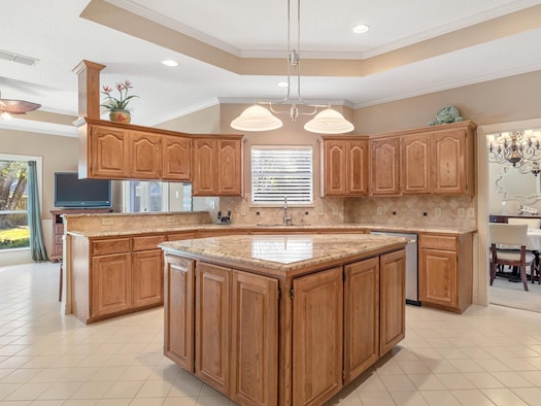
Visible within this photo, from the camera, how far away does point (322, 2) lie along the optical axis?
2.94m

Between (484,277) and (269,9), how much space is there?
3882mm

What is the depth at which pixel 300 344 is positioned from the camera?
174cm

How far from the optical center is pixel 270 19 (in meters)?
3.22

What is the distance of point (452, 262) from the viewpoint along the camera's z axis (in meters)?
3.53

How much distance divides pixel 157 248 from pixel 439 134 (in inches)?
145

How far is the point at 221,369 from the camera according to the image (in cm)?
203

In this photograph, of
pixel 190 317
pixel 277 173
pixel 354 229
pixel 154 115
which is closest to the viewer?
pixel 190 317

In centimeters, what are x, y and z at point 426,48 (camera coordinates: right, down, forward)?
(169, -167, 344)

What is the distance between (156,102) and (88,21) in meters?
2.50

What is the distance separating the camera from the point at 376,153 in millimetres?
4504

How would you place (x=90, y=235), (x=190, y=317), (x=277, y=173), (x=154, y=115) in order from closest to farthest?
(x=190, y=317) < (x=90, y=235) < (x=277, y=173) < (x=154, y=115)

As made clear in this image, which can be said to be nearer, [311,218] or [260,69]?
[260,69]

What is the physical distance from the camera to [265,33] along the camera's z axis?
3.53 m

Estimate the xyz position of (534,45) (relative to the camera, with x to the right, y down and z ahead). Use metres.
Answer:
(2.60, -1.55, 3.07)

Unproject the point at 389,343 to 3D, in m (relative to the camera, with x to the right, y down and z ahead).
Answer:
(0.92, 1.09, 2.48)

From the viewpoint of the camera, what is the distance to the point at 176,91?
4.75 m

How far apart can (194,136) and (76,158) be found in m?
4.24

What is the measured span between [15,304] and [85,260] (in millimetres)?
1499

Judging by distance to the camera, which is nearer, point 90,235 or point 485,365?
point 485,365

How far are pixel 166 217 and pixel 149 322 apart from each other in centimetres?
153

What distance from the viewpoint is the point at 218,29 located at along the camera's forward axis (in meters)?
3.47

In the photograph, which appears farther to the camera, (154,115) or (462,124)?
(154,115)
